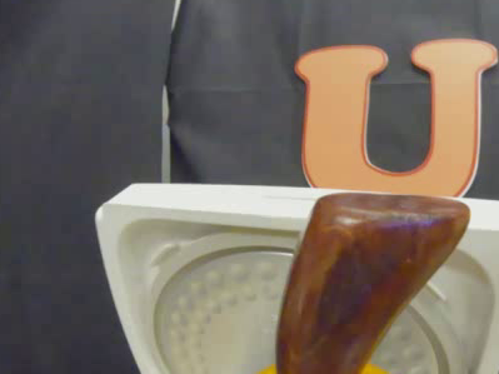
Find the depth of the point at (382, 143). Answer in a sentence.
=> It's about 53.4 cm away.
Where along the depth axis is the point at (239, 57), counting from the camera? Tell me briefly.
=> 64.5 cm or so.
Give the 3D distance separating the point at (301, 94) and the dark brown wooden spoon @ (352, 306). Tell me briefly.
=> About 56.4 cm apart.
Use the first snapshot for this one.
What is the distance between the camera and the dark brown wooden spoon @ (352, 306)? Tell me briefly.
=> Somewhere near 7.1 cm.
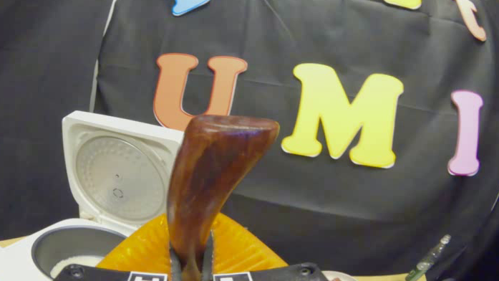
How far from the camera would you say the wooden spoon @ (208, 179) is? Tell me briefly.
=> Looks like 7.8 cm.
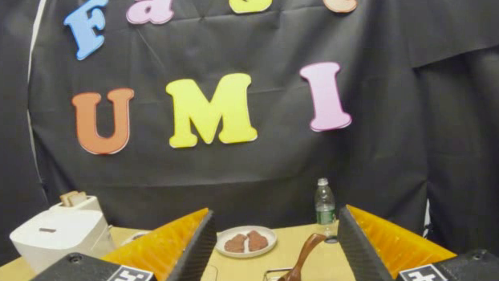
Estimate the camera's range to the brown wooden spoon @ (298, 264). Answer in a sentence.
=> The camera is 46.3 cm from the brown wooden spoon @ (298, 264).
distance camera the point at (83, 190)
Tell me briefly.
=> 95.3 cm.
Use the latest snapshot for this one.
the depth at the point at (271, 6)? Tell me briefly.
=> Maybe 97.0 cm.
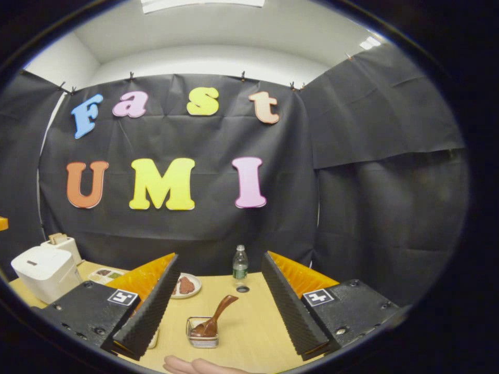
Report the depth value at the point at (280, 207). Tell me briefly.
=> Maybe 95.0 cm.
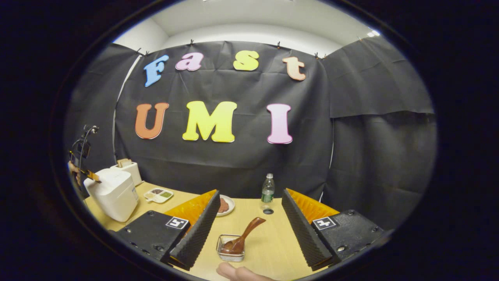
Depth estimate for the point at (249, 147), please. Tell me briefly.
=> 79.5 cm or so.
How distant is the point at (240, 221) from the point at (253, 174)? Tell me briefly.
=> roughly 39.2 cm
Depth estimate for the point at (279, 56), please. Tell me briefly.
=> Somewhere near 79.2 cm.
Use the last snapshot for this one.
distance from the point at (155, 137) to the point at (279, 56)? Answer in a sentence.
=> It's about 122.4 cm.
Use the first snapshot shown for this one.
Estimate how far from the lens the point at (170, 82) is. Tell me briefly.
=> Depth: 70.0 cm.
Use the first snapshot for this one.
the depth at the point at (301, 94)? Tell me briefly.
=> 60.0 cm from the camera.
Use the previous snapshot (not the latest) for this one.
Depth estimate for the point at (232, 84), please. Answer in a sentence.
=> The depth is 93.5 cm.
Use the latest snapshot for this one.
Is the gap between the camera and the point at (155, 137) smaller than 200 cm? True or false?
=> true
